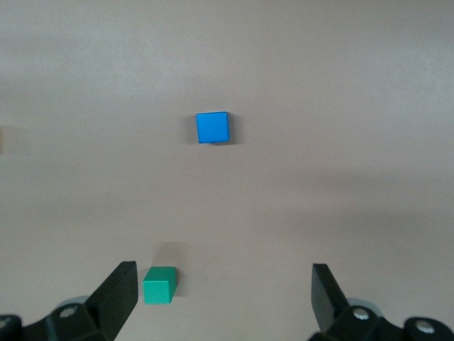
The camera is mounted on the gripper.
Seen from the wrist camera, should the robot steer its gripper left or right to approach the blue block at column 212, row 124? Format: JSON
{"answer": "left"}
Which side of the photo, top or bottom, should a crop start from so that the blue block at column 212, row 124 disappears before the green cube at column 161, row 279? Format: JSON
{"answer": "top"}
